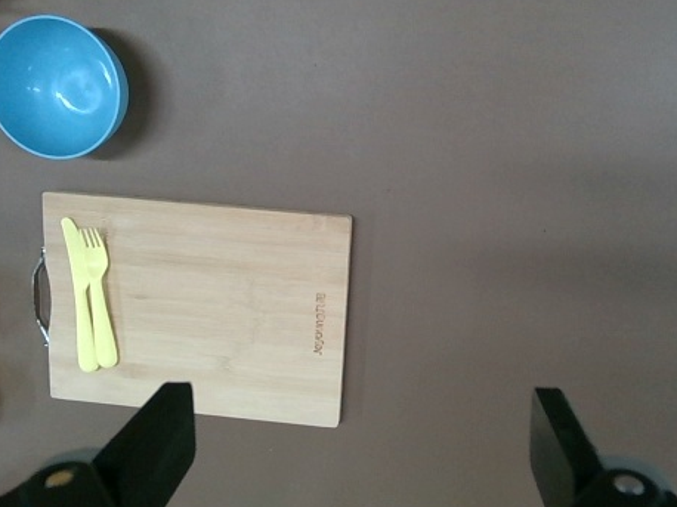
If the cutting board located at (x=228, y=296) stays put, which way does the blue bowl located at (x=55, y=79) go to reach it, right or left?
right
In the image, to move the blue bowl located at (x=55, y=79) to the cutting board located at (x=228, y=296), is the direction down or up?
down
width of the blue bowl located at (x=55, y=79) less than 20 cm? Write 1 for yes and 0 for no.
1
